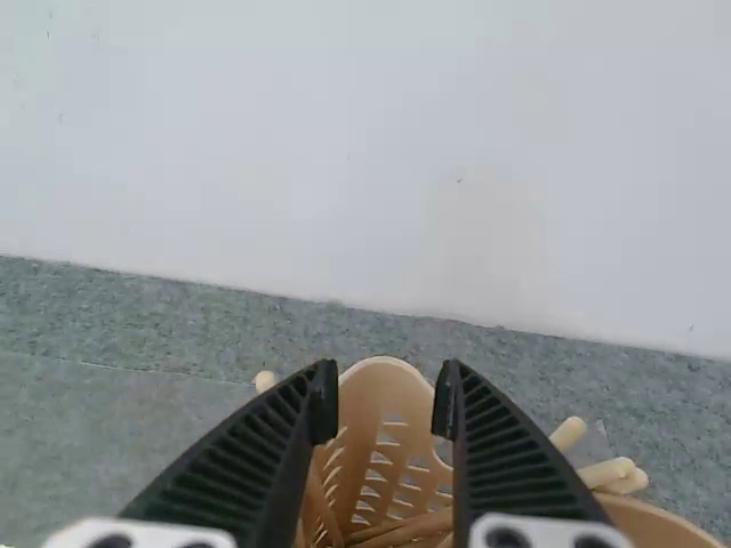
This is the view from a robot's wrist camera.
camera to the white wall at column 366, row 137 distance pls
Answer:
33.9cm
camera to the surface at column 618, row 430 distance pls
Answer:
37.6cm
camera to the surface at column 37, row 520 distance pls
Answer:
27.7cm
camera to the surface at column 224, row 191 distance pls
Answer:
37.0cm
